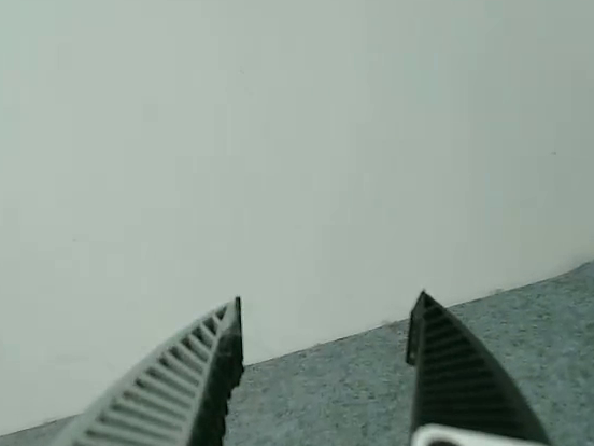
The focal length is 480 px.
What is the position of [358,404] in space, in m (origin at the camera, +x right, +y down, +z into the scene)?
(0.053, 0.155, 0.416)

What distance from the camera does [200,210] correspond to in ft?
1.565

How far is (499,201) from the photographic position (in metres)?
0.505

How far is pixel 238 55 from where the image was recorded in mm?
443

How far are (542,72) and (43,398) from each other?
607mm

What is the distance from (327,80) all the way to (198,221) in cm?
18.4

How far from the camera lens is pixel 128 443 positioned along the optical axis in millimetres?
79

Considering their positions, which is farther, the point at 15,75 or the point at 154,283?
the point at 154,283

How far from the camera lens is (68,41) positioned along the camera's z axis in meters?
0.425

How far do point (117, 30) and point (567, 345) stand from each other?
0.475 m

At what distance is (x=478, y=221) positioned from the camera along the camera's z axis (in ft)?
1.668

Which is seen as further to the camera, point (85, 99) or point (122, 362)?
point (122, 362)

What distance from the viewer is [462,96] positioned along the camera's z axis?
0.472m

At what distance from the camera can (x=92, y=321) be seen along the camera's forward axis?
497 mm

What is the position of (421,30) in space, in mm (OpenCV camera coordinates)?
(115, -178, 453)

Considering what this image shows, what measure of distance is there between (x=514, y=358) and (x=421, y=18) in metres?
0.314

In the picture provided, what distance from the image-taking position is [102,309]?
1.622ft

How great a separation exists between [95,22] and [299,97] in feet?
0.622

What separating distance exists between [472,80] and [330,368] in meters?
0.311

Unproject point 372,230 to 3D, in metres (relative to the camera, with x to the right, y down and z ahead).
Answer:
(0.078, 0.007, 0.500)
